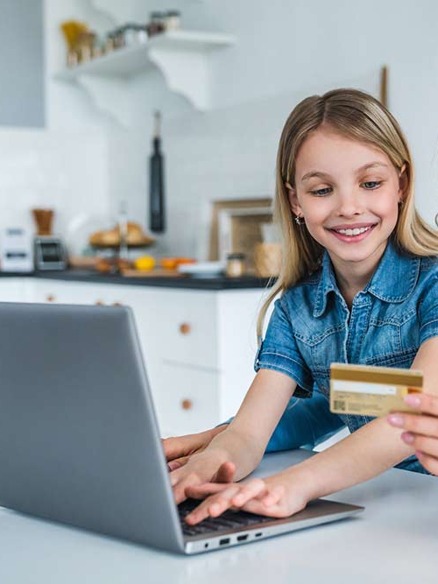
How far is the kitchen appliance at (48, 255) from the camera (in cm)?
433.2
